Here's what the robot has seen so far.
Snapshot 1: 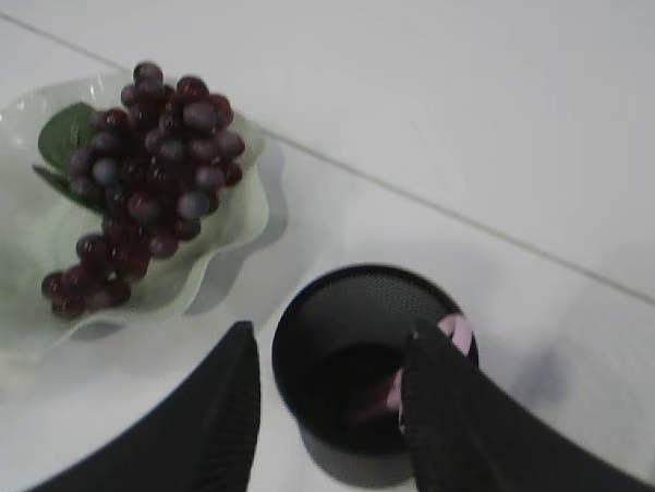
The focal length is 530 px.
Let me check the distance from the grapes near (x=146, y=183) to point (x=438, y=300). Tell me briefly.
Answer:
~0.178 m
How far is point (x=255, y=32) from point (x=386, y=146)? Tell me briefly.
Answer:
About 0.195 m, straight-line.
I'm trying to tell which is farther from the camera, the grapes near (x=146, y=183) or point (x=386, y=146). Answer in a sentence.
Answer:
The more distant is point (x=386, y=146).
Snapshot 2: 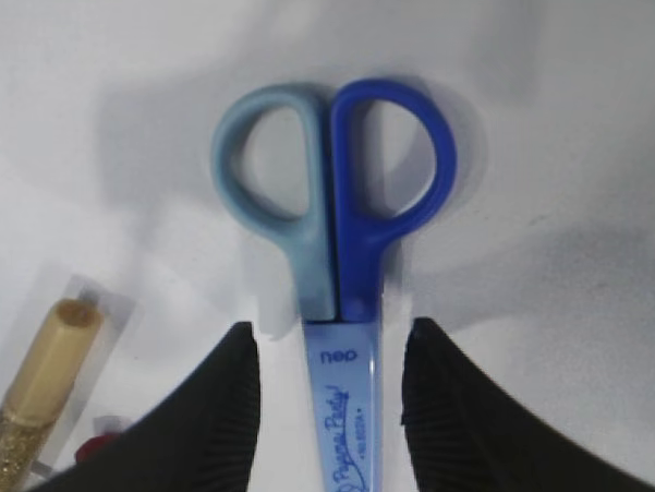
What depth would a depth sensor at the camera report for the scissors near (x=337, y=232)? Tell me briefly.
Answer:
Roughly 0.117 m from the viewpoint.
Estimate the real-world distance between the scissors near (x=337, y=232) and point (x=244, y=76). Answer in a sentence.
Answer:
They're about 0.039 m apart.
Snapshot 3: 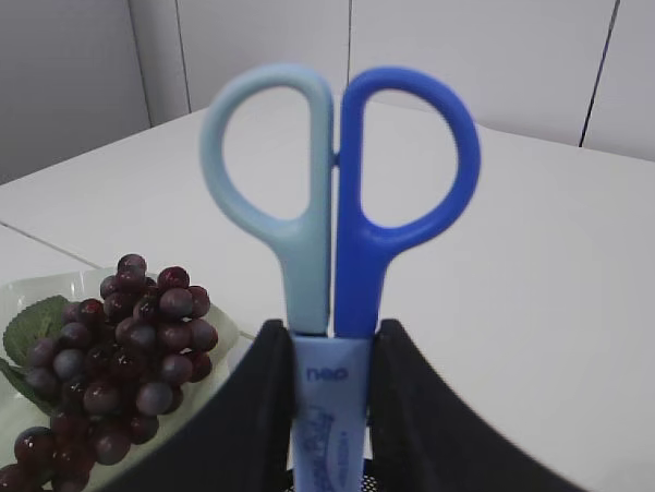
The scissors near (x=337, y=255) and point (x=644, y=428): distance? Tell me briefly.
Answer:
Close to 0.342 m.
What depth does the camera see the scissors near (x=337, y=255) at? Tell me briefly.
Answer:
Estimated at 0.105 m.
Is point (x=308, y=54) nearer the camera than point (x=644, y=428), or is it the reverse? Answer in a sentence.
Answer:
Point (x=644, y=428) sits closer.
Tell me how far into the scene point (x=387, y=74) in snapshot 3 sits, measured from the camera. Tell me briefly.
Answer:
0.093 m or so.
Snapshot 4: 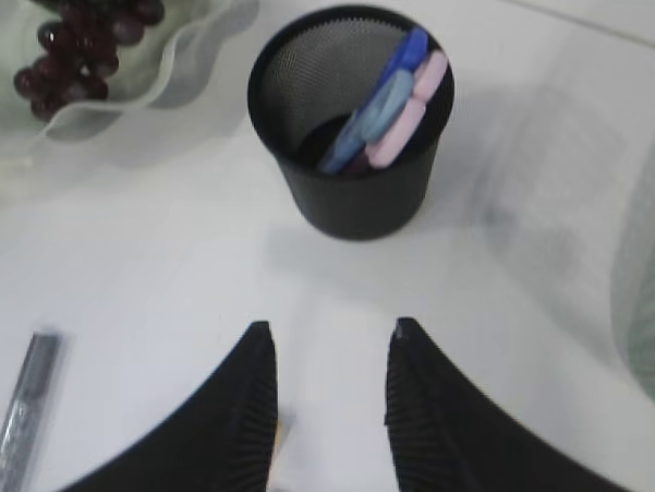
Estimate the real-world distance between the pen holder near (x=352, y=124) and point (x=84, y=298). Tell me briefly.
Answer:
~0.182 m
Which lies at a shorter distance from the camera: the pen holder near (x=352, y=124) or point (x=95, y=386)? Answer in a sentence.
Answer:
The pen holder near (x=352, y=124) is closer to the camera.
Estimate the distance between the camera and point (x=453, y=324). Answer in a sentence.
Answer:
It's 0.282 m away.
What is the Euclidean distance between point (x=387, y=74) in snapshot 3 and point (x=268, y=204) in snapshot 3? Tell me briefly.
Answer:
About 0.536 m apart.
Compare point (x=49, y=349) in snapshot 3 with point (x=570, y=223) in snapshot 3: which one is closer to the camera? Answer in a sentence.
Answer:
Point (x=49, y=349) in snapshot 3 is nearer.
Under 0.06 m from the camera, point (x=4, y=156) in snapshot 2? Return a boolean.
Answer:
False
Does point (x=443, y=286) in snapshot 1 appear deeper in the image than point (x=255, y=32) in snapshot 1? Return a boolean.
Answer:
False
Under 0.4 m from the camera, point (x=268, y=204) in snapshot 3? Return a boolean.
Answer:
False
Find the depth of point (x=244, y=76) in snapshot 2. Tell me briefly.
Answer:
Around 0.113 m.
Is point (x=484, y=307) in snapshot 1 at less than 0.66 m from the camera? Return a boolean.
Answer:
True
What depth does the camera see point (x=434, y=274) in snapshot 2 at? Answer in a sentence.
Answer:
It's 0.125 m away.
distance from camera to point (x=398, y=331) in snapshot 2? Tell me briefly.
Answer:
Estimated at 0.132 m.
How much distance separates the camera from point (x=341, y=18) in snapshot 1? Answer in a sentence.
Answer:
Its depth is about 0.516 m.
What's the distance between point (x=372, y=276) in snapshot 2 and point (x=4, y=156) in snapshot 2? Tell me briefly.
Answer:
Somewhere around 0.090 m.
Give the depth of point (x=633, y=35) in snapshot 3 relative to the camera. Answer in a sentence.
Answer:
The camera is 0.715 m from point (x=633, y=35) in snapshot 3.
